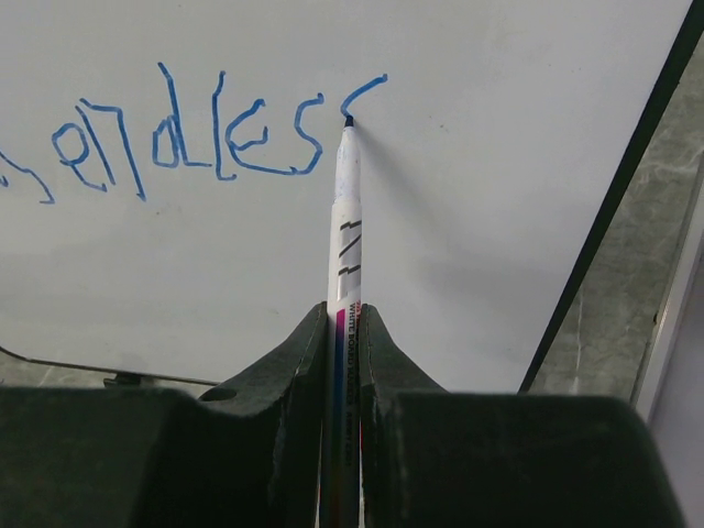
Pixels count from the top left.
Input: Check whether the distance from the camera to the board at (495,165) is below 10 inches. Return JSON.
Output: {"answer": true}
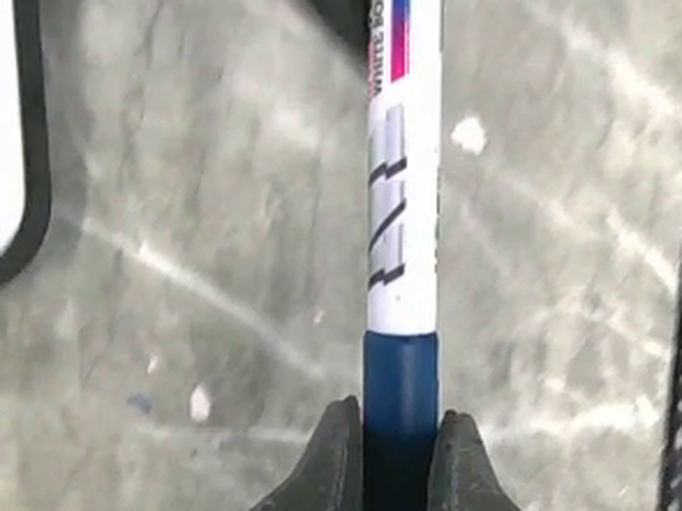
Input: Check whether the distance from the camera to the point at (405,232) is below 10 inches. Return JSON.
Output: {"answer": true}
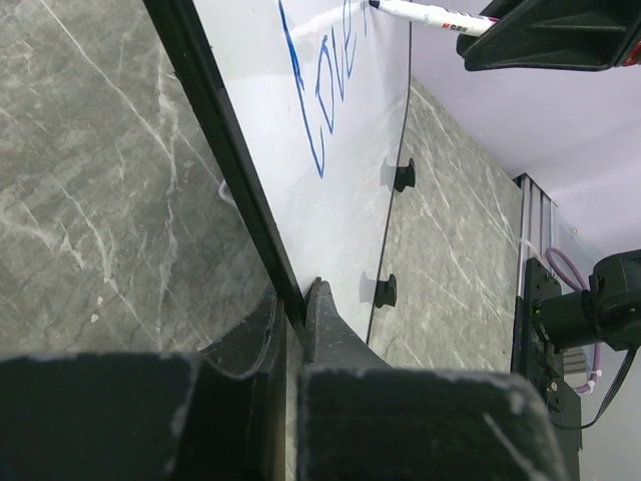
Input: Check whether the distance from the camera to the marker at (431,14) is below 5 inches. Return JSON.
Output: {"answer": false}
